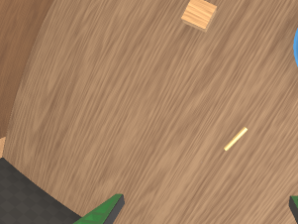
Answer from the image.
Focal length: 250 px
> In this photo, does the cube near <199, 14> lie less than 42 cm from the point the shot was taken from?
Yep
> In this photo, does the point at <95, 121> lie less than 20 cm from the point the shot was taken from?
Nope
> In this photo, does the point at <23, 113> lie less than 30 cm from the point the shot was taken from?
Nope
> In this photo, does the point at <205, 63> lie less than 19 cm from the point the shot was taken from?
Nope
> In this photo, does the point at <136, 152> lie less than 30 cm from the point the shot was taken from?
Nope
> In this photo, does the point at <215, 104> lie less than 60 cm from the point the shot was taken from?
Yep
